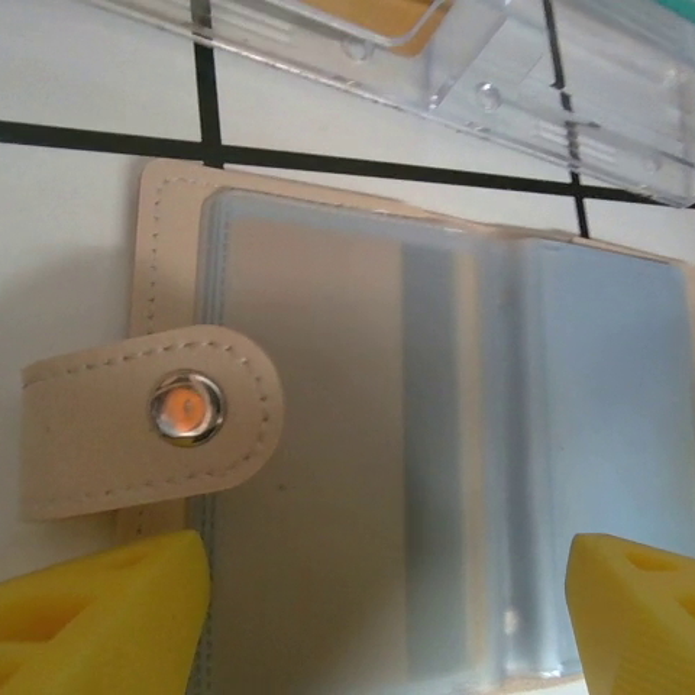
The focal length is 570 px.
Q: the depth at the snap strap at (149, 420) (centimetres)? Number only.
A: 7.7
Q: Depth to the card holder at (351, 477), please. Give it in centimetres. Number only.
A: 11.1
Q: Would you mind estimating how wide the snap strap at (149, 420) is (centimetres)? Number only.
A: 2.2
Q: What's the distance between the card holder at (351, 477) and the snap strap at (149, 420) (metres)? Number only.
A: 0.045
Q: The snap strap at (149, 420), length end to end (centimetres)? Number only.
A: 3.8
